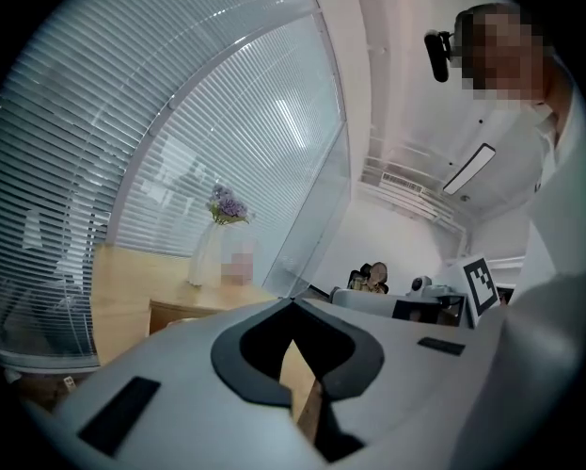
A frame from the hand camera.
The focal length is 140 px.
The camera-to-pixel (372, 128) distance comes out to 2.18 meters.
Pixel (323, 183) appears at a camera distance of 1.43 meters.
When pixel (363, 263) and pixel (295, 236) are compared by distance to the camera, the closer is pixel (295, 236).
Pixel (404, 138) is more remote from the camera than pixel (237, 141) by 1.40 meters.
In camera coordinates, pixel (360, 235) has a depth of 3.11 meters.
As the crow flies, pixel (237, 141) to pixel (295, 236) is 1.03 meters.
